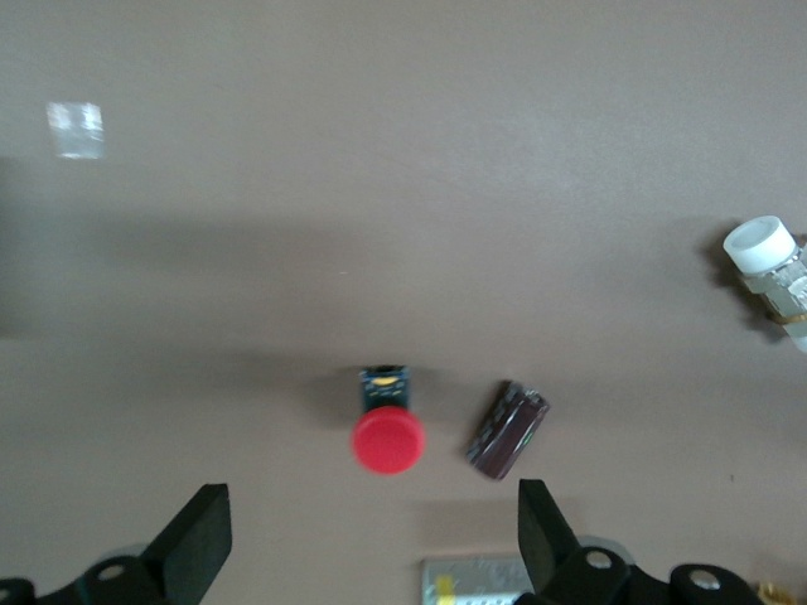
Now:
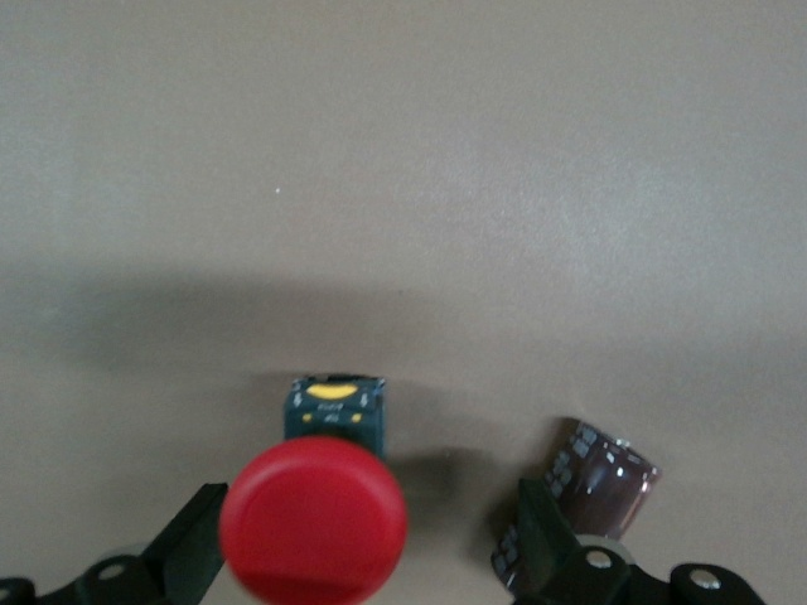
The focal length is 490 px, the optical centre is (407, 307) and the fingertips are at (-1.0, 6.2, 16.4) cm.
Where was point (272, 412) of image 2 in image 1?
[352, 388]
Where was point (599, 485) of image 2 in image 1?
[515, 416]
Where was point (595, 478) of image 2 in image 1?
[514, 412]
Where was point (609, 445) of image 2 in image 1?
[524, 394]
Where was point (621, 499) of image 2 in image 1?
[527, 422]
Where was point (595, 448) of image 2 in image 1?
[517, 396]
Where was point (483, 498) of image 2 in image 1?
[460, 425]
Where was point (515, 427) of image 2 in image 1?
[476, 387]
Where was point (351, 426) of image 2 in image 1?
[395, 396]
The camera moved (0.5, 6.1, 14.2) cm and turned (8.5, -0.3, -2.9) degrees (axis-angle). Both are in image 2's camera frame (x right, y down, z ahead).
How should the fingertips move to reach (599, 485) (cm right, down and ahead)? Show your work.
Match in image 1: (515, 416)
Lens distortion: small
With the camera's turn undone = (515, 416) rotated by (-8.5, 0.3, 2.9) degrees = (515, 501)
Disparity in x = 515 − 599 = -84 px
Pixels from centre = 515 − 407 = 108 px
Depth = (focal length × move right − pixels from centre × move ahead) / disparity = (490 × 0.5 − 108 × 14.2) / (-84) = (245 − 1533.6) / (-84) = -1288.6 / (-84) = 15.3 cm
Right of the camera = (x − centre x) × depth / focal length = (599 − 407) × 15.3 / 490 = 6.0 cm
Down from the camera = (y − centre y) × depth / focal length = (485 − 307) × 15.3 / 490 = 5.6 cm
Offset = (right, down, depth) − fingertips = (6.0, 5.6, 15.3) − (-1.0, 6.2, 16.4) = (7.0, -0.6, -1.1) cm
Between the fingers? no
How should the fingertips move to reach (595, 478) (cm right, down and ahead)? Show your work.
Match in image 1: (514, 412)
Lens distortion: small
With the camera's turn undone = (514, 412) rotated by (-8.5, 0.3, 2.9) degrees = (514, 497)
Disparity in x = 514 − 595 = -81 px
Pixels from centre = 514 − 407 = 107 px
Depth = (focal length × move right − pixels from centre × move ahead) / disparity = (490 × 0.5 − 107 × 14.2) / (-81) = (245 − 1519.4) / (-81) = -1274.4 / (-81) = 15.7 cm
Right of the camera = (x − centre x) × depth / focal length = (595 − 407) × 15.7 / 490 = 6.0 cm
Down from the camera = (y − centre y) × depth / focal length = (478 − 307) × 15.7 / 490 = 5.5 cm
Offset = (right, down, depth) − fingertips = (6.0, 5.5, 15.7) − (-1.0, 6.2, 16.4) = (7.0, -0.7, -0.7) cm
Between the fingers? no
